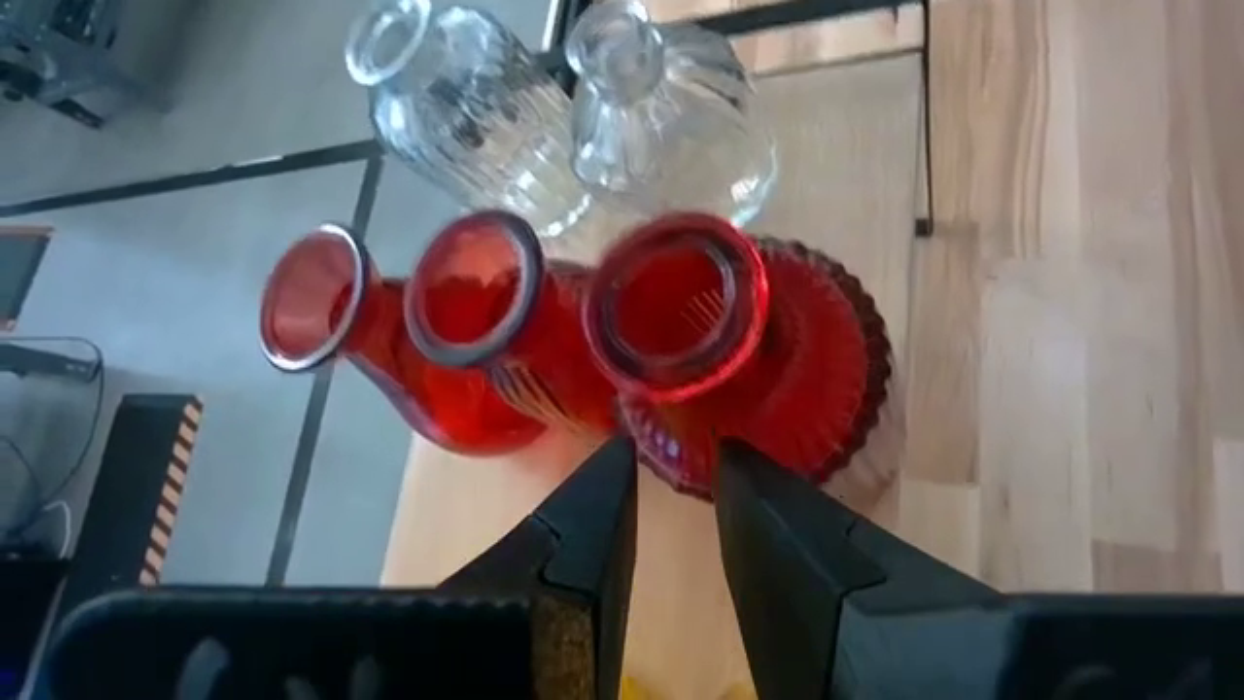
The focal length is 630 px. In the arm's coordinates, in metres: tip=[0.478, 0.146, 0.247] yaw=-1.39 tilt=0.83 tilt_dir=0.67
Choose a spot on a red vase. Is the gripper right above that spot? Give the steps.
Red vase: at (331, 312)
Spot straight below the gripper: (698, 471)
Gap right in the picture ≈ -0.102 m
Gap up in the picture ≈ 0.052 m
Picture right, in the arm's axes = (cos(yaw), sin(yaw)) = (cos(-1.39), sin(-1.39)) = (0.180, -0.984)
Picture up, in the arm's axes = (-sin(yaw), cos(yaw)) = (0.984, 0.180)
Move = gap right × picture right + gap up × picture up = -0.102 × (0.180, -0.984) + 0.052 × (0.984, 0.180) = (0.033, 0.110) m
Target = tip + move = (0.478, 0.146) + (0.033, 0.110) = (0.511, 0.256) m
Distance to move = √(0.033² + 0.110²) = 0.115 m
Lined up (within 0.02 m)? 0.115 ≥ 0.02, so no
